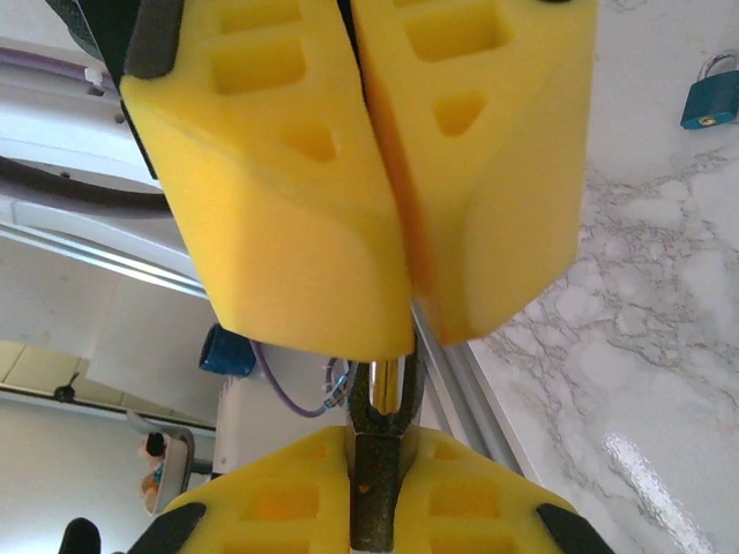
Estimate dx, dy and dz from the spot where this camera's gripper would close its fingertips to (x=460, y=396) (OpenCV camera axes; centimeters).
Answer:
(6.8, 5.1, 25.0)

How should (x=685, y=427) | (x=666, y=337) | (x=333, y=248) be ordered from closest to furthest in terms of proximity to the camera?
(x=333, y=248)
(x=685, y=427)
(x=666, y=337)

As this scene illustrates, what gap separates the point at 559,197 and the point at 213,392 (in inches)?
91.01

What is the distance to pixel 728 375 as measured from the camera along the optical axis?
0.652 ft

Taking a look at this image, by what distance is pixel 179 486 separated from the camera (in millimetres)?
1651

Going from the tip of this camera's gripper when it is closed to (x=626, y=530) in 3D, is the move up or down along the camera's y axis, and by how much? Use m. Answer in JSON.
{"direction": "down", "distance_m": 0.082}

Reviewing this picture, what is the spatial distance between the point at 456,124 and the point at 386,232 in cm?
1.5

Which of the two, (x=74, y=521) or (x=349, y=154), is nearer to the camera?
(x=349, y=154)

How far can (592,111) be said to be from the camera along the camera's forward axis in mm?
320

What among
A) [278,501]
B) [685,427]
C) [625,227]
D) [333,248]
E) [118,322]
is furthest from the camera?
[118,322]

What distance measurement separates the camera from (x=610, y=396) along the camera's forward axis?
24.1 centimetres

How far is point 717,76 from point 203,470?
201.1 cm

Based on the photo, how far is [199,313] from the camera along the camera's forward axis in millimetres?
1938

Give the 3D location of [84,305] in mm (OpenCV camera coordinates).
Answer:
(-1180, 102, 1870)

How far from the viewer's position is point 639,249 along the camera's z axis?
25.5 cm

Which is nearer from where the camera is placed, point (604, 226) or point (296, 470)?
point (296, 470)

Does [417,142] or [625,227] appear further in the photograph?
[625,227]

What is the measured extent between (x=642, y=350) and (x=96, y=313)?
6.886ft

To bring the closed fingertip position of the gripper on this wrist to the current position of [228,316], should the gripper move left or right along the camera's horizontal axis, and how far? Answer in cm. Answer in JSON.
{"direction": "left", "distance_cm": 1.9}

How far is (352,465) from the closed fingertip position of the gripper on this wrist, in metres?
0.02

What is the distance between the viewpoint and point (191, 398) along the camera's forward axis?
213.8cm

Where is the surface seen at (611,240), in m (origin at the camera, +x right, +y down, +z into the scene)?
(0.146, -0.024, 0.273)

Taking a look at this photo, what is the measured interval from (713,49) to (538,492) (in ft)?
0.99

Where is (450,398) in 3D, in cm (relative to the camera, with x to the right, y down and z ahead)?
(6.3, 9.1, 35.1)

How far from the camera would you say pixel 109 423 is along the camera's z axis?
3004mm

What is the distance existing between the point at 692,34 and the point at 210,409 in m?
2.31

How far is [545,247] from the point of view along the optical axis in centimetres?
5.1
